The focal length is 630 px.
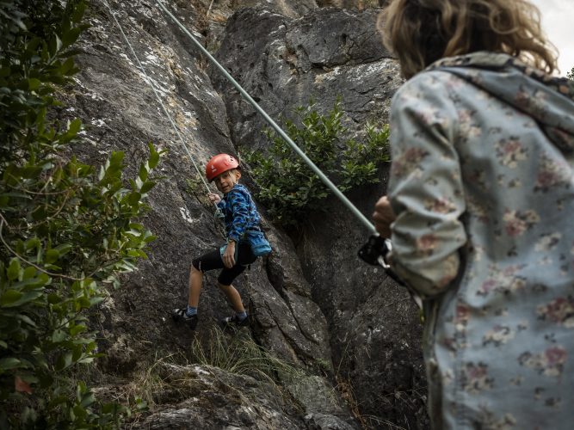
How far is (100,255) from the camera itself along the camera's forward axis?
335 centimetres

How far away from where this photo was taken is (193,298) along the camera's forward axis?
210 inches

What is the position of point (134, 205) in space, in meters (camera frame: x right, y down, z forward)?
(-0.81, -0.05, 3.32)

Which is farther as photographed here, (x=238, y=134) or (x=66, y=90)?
(x=238, y=134)

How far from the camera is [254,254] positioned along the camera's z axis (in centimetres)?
547

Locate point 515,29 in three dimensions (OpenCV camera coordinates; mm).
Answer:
(653, -529, 1805)

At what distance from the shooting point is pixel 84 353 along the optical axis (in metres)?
3.21

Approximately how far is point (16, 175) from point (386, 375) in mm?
4002

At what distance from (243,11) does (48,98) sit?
769cm

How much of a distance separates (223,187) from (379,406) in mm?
2421

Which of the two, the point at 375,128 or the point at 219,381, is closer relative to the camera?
the point at 219,381

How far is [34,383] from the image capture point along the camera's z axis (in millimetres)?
3099

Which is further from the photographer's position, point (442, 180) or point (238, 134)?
point (238, 134)

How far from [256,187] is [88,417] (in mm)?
4440

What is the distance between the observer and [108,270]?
10.9ft

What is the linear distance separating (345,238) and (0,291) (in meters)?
4.66

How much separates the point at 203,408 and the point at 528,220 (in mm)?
2899

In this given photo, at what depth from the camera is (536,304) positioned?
1511mm

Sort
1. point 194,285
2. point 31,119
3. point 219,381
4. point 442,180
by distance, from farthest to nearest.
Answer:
1. point 194,285
2. point 219,381
3. point 31,119
4. point 442,180

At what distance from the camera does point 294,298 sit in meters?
6.39

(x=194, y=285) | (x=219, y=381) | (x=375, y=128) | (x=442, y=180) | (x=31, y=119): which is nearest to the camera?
(x=442, y=180)

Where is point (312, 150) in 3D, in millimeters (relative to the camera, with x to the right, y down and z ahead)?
(287, -725, 7011)

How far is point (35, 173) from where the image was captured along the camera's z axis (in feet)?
9.23
